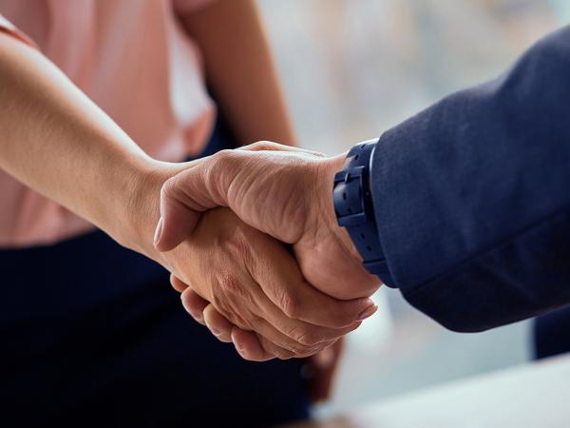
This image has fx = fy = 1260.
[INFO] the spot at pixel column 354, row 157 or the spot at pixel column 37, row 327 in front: spot at pixel column 354, row 157
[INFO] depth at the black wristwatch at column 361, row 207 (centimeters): 55.2
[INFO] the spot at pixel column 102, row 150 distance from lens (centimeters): 65.4
